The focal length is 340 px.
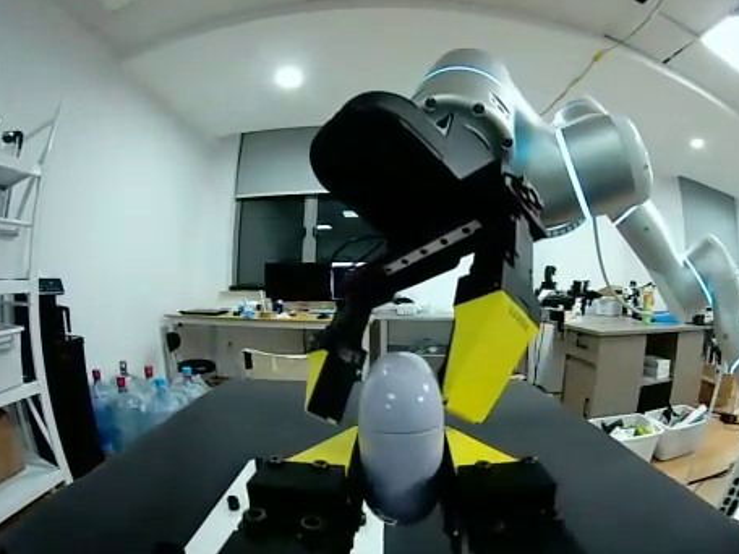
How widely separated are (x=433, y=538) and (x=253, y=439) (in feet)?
0.936

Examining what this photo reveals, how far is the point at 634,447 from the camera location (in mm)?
1092

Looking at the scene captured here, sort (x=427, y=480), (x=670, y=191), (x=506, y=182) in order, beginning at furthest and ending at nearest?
(x=670, y=191) > (x=506, y=182) > (x=427, y=480)

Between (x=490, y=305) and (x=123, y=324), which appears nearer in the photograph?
(x=490, y=305)

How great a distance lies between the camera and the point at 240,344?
2.835 metres

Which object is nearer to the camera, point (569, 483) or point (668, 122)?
point (569, 483)

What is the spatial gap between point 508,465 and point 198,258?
326.2 centimetres

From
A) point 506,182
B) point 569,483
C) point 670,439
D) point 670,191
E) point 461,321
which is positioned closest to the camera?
point 461,321

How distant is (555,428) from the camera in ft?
1.364

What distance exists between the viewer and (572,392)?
1685mm

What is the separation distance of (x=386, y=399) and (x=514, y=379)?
27.95 inches

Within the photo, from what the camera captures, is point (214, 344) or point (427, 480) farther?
point (214, 344)

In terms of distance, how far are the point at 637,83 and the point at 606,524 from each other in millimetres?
2730

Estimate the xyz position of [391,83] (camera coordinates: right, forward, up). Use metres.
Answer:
(0.133, 2.260, 1.453)

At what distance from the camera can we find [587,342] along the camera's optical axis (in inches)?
62.95

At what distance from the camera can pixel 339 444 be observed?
0.316 feet

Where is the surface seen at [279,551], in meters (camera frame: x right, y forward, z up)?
(-0.021, 0.053, -0.057)

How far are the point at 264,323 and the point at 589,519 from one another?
2218mm

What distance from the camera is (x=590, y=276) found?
2743 mm

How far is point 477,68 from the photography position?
0.252 m

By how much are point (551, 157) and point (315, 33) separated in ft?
6.618

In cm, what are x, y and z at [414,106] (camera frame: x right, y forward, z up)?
(2.2, 16.6, 9.2)

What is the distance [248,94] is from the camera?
7.609 ft
